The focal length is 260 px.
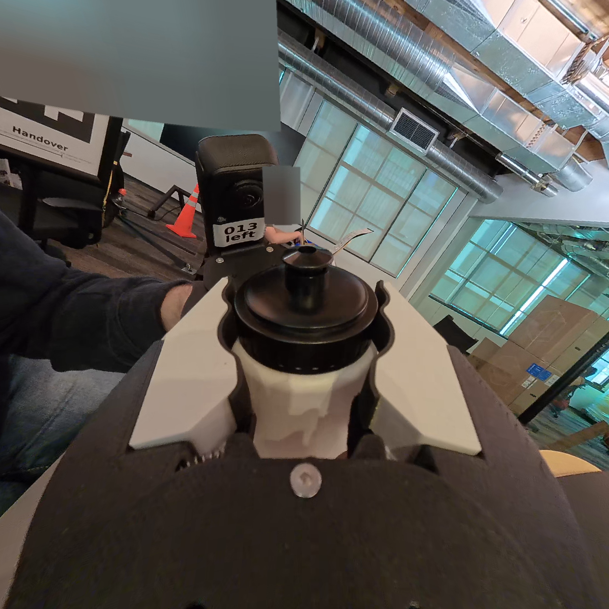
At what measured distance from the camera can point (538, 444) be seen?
10.408 feet

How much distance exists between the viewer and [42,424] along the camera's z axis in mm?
376

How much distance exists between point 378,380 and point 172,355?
0.065 metres

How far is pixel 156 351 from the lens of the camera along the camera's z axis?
8.4cm

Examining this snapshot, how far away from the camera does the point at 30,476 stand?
368 mm

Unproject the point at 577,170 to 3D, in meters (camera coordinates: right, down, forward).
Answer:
(3.100, -1.518, 2.902)

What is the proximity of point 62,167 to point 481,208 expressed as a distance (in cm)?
555.0

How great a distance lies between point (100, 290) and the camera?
296 millimetres

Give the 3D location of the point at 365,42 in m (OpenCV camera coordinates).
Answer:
(0.605, -2.610, 2.547)

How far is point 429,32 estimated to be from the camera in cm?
259.9

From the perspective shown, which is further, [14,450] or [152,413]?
[14,450]

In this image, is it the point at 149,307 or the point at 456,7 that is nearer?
the point at 149,307

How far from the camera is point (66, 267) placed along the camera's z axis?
32.0 cm

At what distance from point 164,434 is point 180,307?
218 millimetres

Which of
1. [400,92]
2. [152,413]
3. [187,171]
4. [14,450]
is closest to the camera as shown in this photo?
[152,413]

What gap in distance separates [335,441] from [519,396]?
406.4 centimetres

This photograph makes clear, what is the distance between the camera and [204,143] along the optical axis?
127 millimetres

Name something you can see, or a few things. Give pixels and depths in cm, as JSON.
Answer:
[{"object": "orange cone", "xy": [186, 214], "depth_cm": 340.8}, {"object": "cap", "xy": [304, 316], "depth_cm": 10.0}, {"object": "bottle", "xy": [299, 405], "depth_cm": 10.4}]
